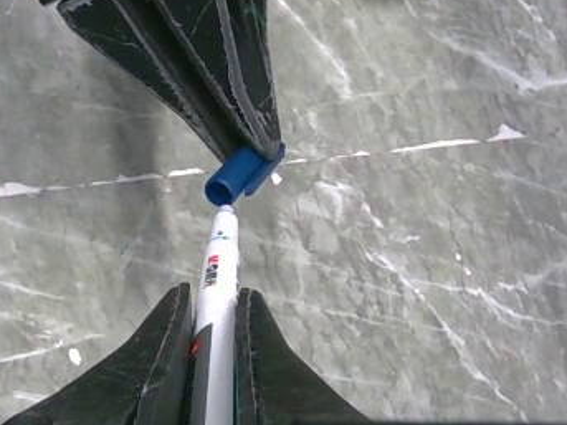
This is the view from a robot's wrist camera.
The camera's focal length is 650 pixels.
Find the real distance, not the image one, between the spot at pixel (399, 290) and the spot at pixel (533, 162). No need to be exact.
approximately 13 centimetres
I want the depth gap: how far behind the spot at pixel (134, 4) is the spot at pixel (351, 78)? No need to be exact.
approximately 20 centimetres
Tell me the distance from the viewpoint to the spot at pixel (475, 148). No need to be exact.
approximately 41 centimetres
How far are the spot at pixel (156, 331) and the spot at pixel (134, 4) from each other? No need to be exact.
approximately 12 centimetres
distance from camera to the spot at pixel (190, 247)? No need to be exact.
approximately 34 centimetres
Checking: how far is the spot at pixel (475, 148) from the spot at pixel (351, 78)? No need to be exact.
approximately 9 centimetres
